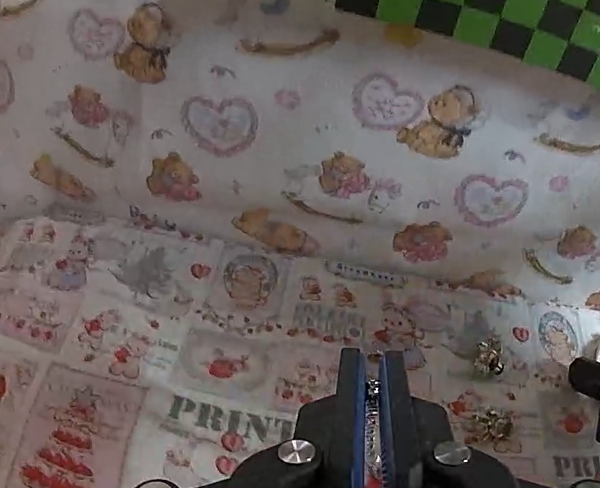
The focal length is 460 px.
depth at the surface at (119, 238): 24 cm
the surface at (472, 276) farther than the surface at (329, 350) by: 4 cm
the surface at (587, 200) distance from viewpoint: 19 cm
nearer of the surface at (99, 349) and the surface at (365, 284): the surface at (99, 349)
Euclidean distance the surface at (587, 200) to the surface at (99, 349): 24 cm
